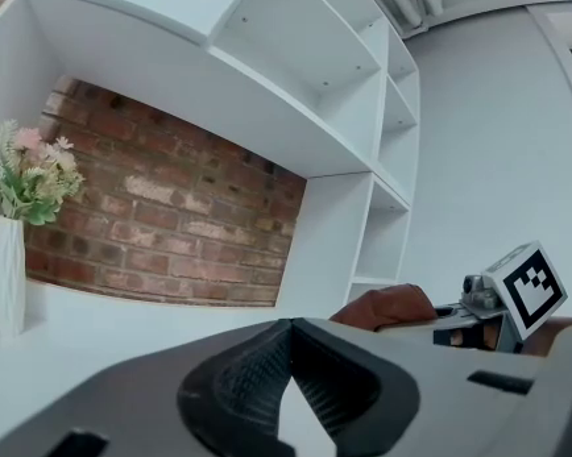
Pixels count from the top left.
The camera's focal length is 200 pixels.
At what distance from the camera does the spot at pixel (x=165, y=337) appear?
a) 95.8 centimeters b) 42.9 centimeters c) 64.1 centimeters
b
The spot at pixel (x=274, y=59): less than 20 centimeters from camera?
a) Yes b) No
b
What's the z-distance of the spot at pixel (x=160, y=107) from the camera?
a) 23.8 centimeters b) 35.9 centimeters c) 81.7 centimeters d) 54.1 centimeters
b
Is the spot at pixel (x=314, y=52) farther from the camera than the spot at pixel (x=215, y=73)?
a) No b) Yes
b
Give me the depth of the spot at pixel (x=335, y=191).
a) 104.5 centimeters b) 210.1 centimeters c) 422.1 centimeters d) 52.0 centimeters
d
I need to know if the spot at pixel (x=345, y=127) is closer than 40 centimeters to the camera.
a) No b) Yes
a
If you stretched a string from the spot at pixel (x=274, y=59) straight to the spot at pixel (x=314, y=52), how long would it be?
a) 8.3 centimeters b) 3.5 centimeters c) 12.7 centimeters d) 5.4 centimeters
c
